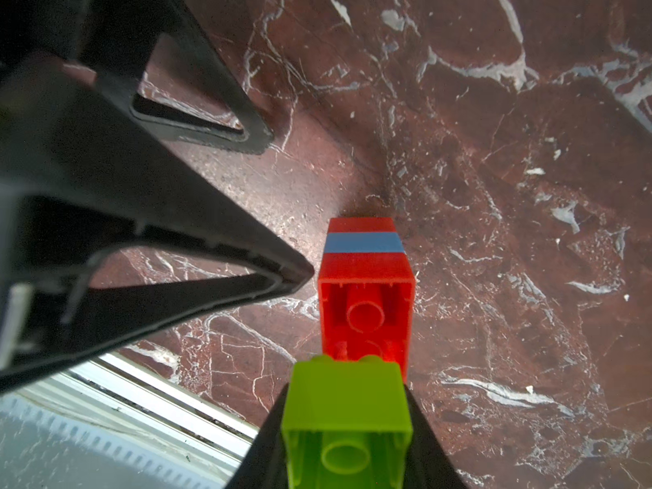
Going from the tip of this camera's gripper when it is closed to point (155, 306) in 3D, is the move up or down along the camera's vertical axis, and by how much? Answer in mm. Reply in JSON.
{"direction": "up", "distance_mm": 33}

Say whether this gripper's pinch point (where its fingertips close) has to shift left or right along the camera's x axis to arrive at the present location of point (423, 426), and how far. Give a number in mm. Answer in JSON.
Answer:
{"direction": "right", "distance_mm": 19}

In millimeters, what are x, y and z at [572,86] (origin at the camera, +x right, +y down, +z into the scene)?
(139, -83, 144)

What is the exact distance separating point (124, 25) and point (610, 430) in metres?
0.437

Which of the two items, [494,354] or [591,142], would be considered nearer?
[591,142]

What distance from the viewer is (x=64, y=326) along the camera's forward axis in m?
0.067

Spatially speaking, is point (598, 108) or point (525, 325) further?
point (525, 325)

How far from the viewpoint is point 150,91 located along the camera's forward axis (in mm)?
166

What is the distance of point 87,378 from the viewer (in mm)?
265

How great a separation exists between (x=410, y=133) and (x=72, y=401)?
0.365 meters

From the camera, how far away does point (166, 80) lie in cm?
16.3

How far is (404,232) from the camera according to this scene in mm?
185

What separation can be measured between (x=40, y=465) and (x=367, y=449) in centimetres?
42.6

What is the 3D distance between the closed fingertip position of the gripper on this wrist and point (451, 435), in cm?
23.6

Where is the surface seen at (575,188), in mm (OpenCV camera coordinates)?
(159, -33, 164)

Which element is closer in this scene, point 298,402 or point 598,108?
point 298,402

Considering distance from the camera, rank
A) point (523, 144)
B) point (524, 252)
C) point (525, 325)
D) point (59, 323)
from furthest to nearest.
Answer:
point (525, 325)
point (524, 252)
point (523, 144)
point (59, 323)

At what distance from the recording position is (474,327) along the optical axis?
210mm

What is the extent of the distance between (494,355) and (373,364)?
19.5 centimetres

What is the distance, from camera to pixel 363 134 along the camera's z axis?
164 mm

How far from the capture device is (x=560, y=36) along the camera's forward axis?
13.6 cm

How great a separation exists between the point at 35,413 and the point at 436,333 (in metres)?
0.379

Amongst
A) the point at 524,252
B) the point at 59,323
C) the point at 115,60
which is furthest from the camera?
the point at 524,252

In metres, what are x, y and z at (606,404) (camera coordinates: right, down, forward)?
(0.251, 0.134, 0.230)

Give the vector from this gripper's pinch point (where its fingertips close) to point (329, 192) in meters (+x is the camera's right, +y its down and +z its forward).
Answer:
(-0.004, -0.081, 0.084)

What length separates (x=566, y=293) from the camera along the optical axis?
19.2 cm

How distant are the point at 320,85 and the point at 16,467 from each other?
0.471 meters
